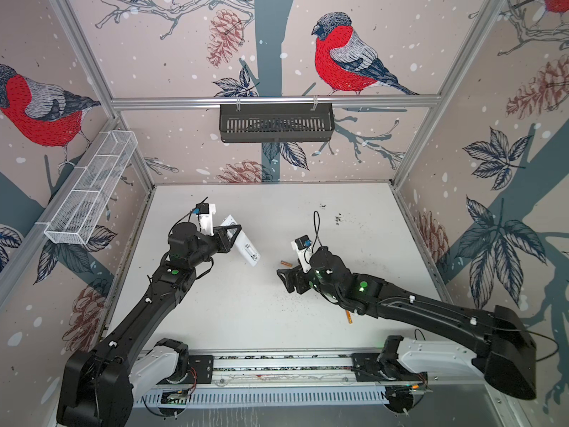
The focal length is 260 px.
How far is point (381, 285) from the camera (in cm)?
55.7
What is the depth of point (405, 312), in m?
0.504
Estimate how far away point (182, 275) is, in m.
0.595
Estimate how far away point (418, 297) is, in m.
0.507
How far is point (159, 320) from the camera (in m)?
0.530
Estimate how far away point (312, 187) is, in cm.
127.4
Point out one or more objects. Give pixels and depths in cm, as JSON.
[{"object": "aluminium front rail", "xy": [251, 370], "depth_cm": 76.2}, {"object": "white slotted cable duct", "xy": [380, 397], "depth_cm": 70.4}]
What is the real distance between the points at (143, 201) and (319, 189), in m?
0.863
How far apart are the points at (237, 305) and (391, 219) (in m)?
0.736
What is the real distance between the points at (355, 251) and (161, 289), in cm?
73.6
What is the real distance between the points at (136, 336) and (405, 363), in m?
0.603
